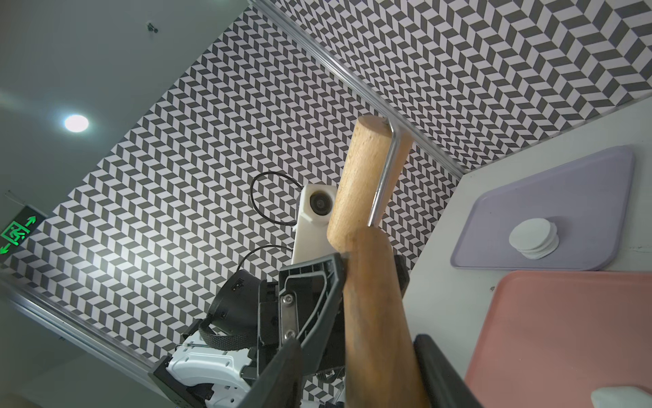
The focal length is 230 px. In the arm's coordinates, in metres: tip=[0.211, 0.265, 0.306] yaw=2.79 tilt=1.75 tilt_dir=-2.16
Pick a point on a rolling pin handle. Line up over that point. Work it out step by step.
Rolling pin handle: pixel (374, 310)
Where the gripper would land: below the image
Gap right in the image ≈ 0.018 m
Gap up in the image ≈ -0.002 m
Image right, in the arm's axes = (cos(yaw), sin(yaw)) = (cos(2.79), sin(2.79)) = (-0.939, 0.344)
Image up, in the arm's axes = (-sin(yaw), cos(yaw)) = (-0.344, -0.939)
Move = gap right × image right + gap up × image up = 0.018 × (-0.939, 0.344) + (-0.002) × (-0.344, -0.939) = (-0.016, 0.008) m
Target = tip + move = (0.211, 0.265) + (-0.016, 0.008) = (0.195, 0.273) m
Distance to move = √((-0.016)² + 0.008²) = 0.018 m
Already lined up (within 0.02 m)? 0.018 < 0.02, so yes
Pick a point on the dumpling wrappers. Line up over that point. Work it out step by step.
Dumpling wrappers: pixel (533, 240)
Where the gripper would land: below the image
Gap right in the image ≈ 0.161 m
Gap up in the image ≈ 0.283 m
Image right, in the arm's axes = (cos(yaw), sin(yaw)) = (cos(2.79), sin(2.79)) = (-0.939, 0.344)
Image up, in the arm's axes = (-sin(yaw), cos(yaw)) = (-0.344, -0.939)
Move = gap right × image right + gap up × image up = 0.161 × (-0.939, 0.344) + 0.283 × (-0.344, -0.939) = (-0.249, -0.210) m
Target = tip + move = (0.211, 0.265) + (-0.249, -0.210) = (-0.038, 0.055) m
Distance to move = √((-0.249)² + (-0.210)²) = 0.326 m
Already lined up (within 0.02 m)? 0.326 ≥ 0.02, so no
